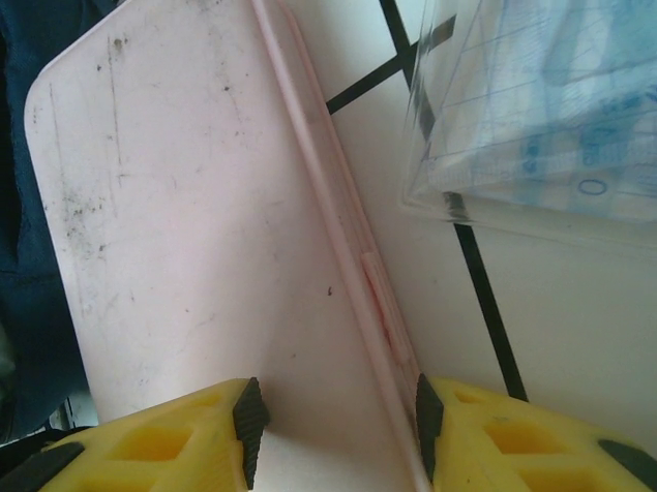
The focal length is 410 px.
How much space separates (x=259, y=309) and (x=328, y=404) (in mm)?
28

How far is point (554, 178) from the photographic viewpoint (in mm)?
81

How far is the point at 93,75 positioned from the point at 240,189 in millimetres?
63

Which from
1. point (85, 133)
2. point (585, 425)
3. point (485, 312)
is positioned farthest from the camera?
point (85, 133)

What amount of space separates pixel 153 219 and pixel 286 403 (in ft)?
0.200

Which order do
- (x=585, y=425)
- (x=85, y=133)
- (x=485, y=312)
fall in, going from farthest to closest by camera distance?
(x=85, y=133)
(x=485, y=312)
(x=585, y=425)

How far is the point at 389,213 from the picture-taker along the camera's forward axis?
0.351 feet

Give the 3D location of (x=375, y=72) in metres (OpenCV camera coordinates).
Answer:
(0.012, -0.045, 0.105)

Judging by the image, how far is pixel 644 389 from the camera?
7.6cm

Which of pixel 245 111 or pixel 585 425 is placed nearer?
pixel 585 425

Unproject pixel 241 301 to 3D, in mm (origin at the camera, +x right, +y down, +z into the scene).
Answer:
(-22, 14, 101)

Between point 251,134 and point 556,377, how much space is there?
87 millimetres

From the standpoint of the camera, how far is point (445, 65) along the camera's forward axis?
93 mm

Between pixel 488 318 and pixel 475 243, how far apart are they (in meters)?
0.018

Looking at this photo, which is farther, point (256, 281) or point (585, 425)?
point (256, 281)

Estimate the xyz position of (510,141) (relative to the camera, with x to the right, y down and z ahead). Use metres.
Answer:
(0.038, -0.022, 0.085)

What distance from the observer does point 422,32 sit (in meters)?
0.096

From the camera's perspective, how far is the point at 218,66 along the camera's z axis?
10.1 cm

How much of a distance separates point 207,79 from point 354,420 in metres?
0.089

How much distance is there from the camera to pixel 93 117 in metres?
0.120

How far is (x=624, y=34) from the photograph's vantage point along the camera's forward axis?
69mm

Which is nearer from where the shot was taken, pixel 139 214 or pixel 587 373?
pixel 587 373

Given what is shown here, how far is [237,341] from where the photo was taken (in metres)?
0.103
